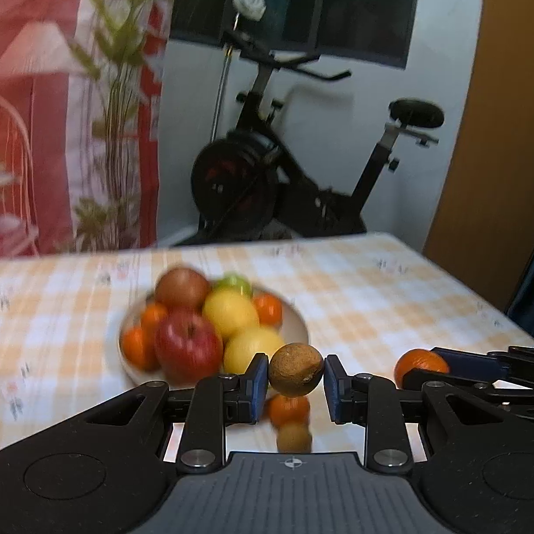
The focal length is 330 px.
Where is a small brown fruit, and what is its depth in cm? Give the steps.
Position in the image: (296, 363)
Edge pixels: (292, 397), (298, 343)
Span in the image = √((298 − 292)² + (397 − 343)²) = 54 px
Real span ≈ 2.6 cm
Distance = focal length × real span ÷ span in the image = 330 × 2.6 ÷ 54 = 15.9 cm
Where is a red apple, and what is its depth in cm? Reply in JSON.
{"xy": [187, 342], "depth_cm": 25.5}
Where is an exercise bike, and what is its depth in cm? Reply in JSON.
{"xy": [238, 190], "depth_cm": 137.6}
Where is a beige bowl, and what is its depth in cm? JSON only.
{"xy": [294, 332], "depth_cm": 35.0}
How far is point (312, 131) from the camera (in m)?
1.428
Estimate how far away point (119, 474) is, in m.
0.050
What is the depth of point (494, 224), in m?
0.752
